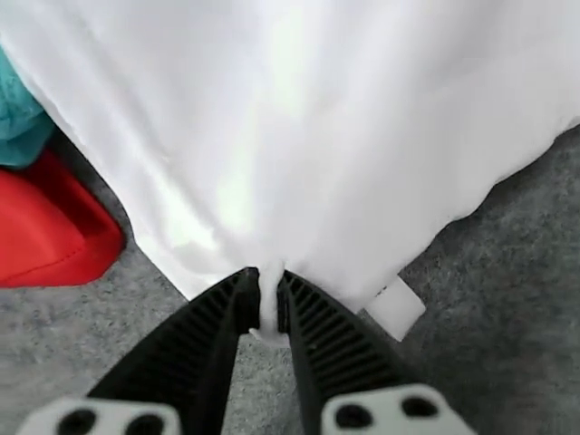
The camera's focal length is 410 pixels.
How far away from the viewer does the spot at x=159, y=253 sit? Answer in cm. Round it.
16
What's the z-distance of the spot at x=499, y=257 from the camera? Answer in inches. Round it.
7
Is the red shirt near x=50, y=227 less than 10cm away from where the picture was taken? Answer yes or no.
no
